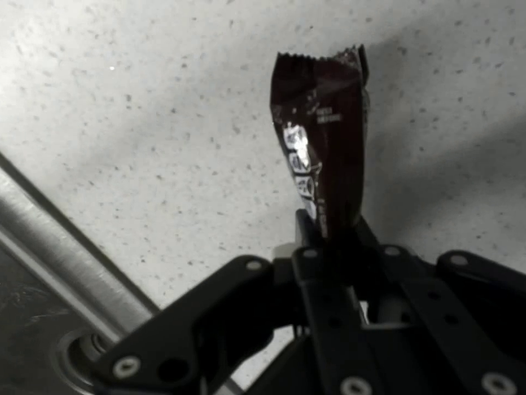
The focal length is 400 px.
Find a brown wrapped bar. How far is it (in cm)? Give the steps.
Pixel: (332, 131)
Edge pixels: (315, 222), (319, 58)
Size in the image = √((319 - 315)² + (222 - 58)²) = 164 px
Actual size ≈ 5.5 cm
Depth = focal length × actual size / size in the image = 400 × 5.5 / 164 = 13.4 cm
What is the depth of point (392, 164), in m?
0.195
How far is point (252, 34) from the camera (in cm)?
17.3
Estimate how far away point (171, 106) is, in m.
0.189
